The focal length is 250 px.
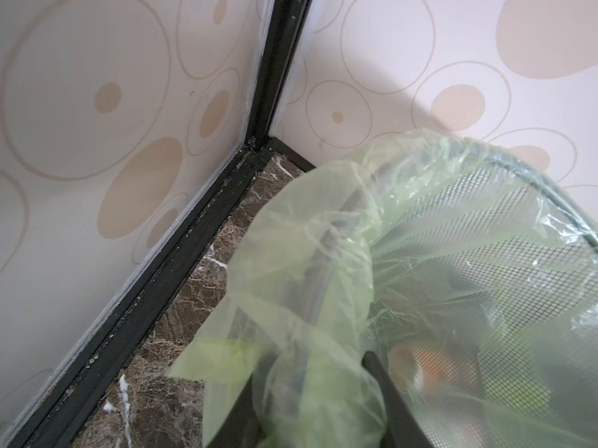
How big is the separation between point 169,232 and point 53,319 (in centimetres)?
16.1

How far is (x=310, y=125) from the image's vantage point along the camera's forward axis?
0.406m

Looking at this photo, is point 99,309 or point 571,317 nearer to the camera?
point 571,317

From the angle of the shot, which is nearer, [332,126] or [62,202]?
[62,202]

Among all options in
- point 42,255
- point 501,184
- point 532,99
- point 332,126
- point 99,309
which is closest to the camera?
point 501,184

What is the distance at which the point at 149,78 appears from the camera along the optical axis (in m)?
0.177

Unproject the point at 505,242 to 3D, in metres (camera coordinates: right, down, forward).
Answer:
(0.151, 0.013, 0.171)

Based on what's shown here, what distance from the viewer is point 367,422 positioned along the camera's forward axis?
63 millimetres

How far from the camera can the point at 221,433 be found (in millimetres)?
62

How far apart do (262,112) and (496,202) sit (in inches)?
13.21

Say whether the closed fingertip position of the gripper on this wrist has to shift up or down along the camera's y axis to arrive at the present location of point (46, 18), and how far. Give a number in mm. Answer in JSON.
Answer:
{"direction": "up", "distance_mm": 128}

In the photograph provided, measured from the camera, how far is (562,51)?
20.9 centimetres

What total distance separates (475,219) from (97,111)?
9.72 inches

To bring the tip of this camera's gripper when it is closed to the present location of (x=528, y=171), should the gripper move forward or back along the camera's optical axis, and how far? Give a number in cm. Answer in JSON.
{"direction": "forward", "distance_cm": 5.2}

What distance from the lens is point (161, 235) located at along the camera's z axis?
365mm

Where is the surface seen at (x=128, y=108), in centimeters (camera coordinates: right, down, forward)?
(-11.1, -7.1, 17.5)

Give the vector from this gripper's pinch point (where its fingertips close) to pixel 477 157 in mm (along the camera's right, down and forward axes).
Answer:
(97, -87, 45)

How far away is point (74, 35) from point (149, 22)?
0.149ft

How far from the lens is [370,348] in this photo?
0.765 feet

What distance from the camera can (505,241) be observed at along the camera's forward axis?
17.1cm

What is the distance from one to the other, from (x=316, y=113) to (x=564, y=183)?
0.343m

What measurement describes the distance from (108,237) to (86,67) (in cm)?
15.2

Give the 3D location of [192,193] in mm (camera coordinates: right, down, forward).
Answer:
(-154, -41, 383)

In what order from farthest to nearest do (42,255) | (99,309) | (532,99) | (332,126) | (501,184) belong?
(332,126), (99,309), (532,99), (42,255), (501,184)

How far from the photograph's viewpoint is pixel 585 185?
11.17 inches

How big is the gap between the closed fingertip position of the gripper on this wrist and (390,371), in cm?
16.9

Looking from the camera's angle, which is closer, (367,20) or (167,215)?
(367,20)
